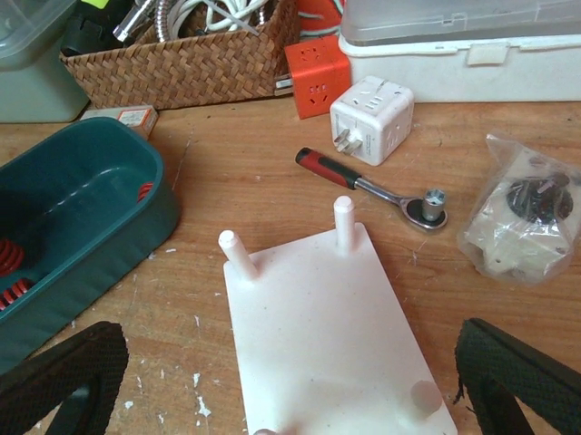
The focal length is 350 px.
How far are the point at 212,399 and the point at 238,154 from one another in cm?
24.0

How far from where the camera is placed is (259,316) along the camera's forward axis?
25.8cm

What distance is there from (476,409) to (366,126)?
0.835ft

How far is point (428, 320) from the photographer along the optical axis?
0.252m

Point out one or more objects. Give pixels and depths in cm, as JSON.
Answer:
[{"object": "orange cube", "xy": [318, 77], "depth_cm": 35.6}, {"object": "white plug cube", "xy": [372, 118], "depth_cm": 30.0}, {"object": "wicker basket", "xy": [182, 59], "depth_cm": 38.4}, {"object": "white peg plate", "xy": [327, 335], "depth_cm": 24.2}, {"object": "ratchet wrench", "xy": [372, 186], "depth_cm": 31.4}]

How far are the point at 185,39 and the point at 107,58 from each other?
0.099 meters

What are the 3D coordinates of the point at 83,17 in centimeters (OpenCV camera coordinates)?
(-22.9, -22.3, 39.2)

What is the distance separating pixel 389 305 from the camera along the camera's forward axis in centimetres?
24.7

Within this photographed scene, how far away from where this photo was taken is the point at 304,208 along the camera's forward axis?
0.327 m

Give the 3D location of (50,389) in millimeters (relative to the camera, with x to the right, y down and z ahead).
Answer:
(-46, 34, 68)

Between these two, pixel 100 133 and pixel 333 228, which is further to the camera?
pixel 100 133

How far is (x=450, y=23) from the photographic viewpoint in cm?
30.5

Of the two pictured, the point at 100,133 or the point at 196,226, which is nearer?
the point at 196,226

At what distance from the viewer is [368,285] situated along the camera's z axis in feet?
0.848

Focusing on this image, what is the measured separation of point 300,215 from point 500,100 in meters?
0.240

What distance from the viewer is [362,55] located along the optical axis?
0.337 metres

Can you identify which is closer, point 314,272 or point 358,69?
point 314,272

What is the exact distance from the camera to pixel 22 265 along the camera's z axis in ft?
1.113
